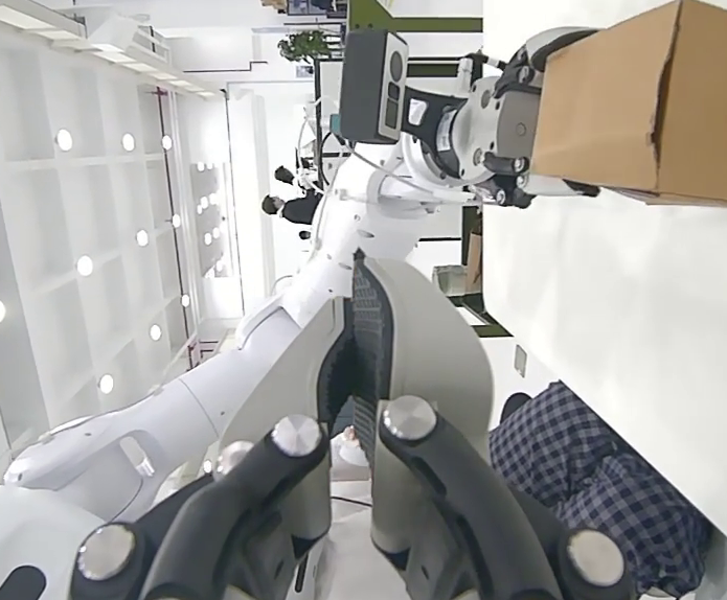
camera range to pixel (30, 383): 4641 millimetres
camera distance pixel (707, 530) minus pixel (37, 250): -4369 millimetres
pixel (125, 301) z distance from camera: 6413 millimetres
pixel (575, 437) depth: 743 millimetres
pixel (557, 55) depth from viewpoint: 266 millimetres
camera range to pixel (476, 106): 339 millimetres
